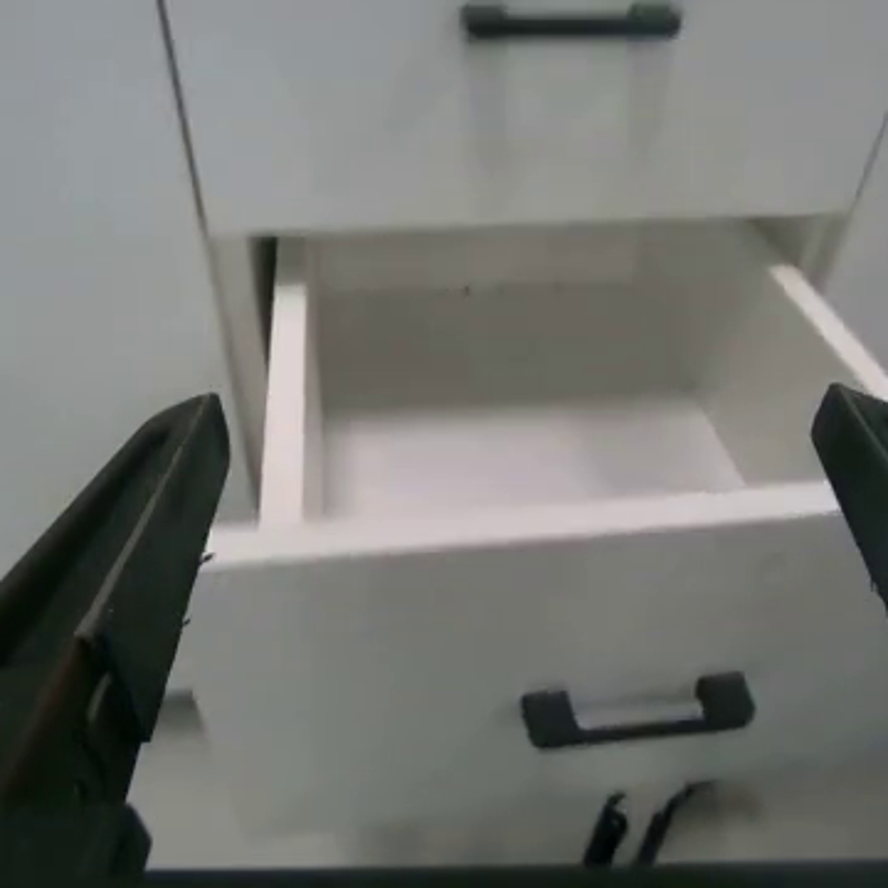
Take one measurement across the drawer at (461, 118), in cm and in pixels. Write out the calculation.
Actual span ≈ 38.6 cm
Edge pixels: (188, 118), (881, 118)
Apparent span = 881 − 188 = 693 px
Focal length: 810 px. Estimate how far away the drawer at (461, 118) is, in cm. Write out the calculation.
Depth = focal length × actual span / apparent span = 810 × 38.6 / 693 = 45.1 cm
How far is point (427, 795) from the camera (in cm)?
40.5
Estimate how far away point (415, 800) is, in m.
0.407
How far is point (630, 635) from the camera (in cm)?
32.9
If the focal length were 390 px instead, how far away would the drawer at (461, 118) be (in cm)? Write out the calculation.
Depth = focal length × actual span / apparent span = 390 × 38.6 / 693 = 21.7 cm
